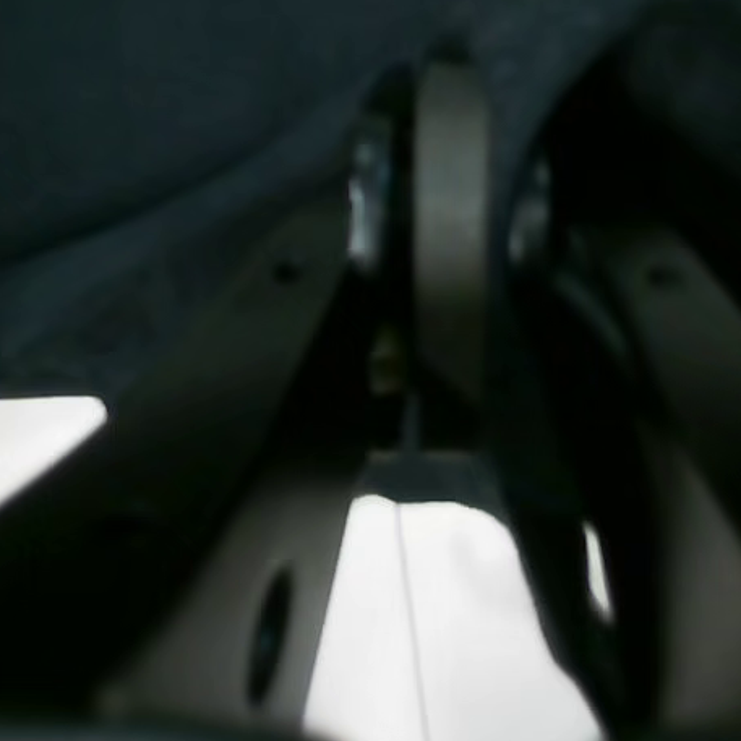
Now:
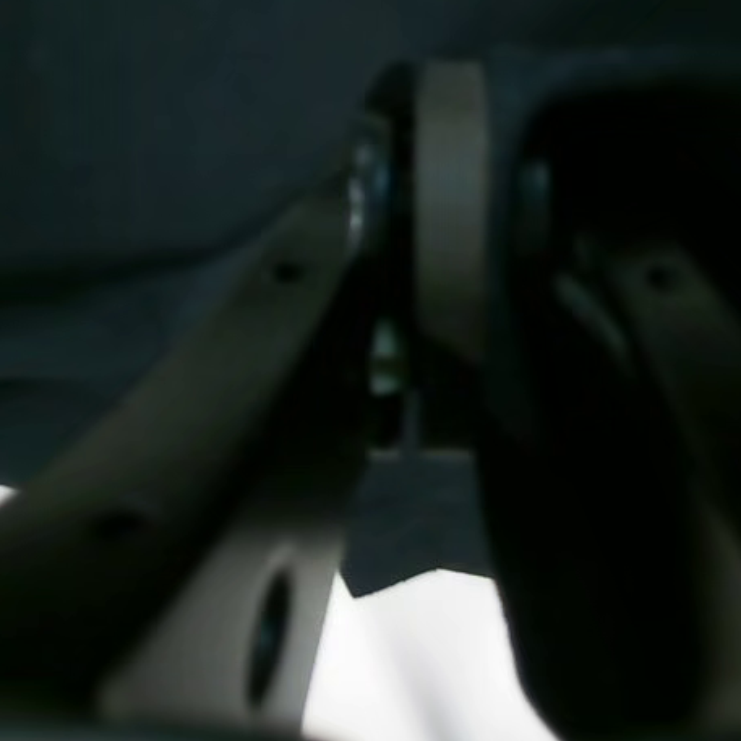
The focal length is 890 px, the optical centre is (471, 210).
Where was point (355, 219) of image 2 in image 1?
on the gripper
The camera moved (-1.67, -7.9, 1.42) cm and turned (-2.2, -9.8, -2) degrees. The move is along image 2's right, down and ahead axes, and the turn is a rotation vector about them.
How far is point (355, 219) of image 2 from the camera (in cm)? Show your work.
In image 1: it moves with the camera, so can't triangulate
Estimated depth ≈ 9.2 cm
